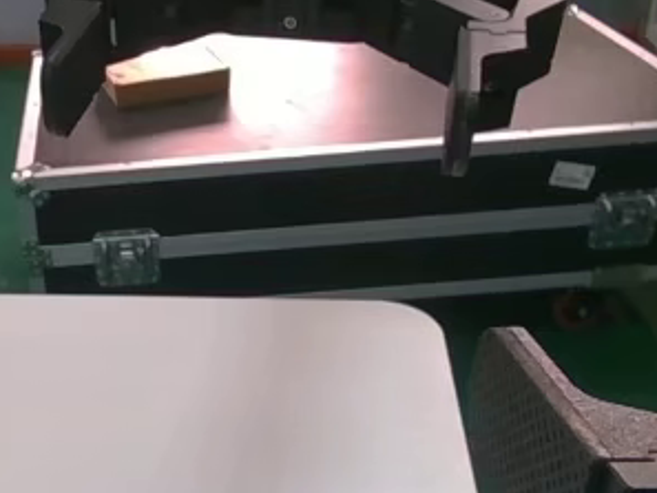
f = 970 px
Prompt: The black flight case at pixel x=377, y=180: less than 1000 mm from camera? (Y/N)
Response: N

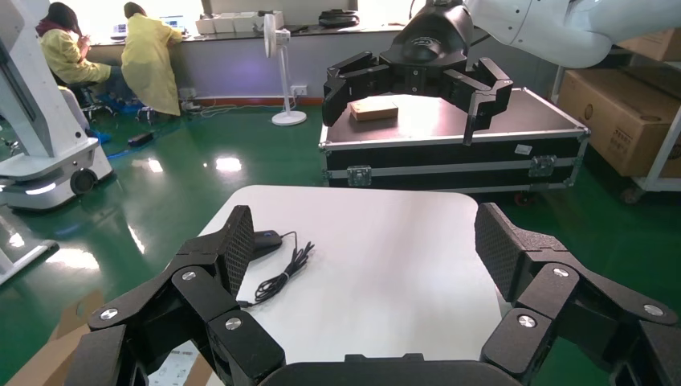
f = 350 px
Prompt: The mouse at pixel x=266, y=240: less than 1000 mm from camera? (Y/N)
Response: Y

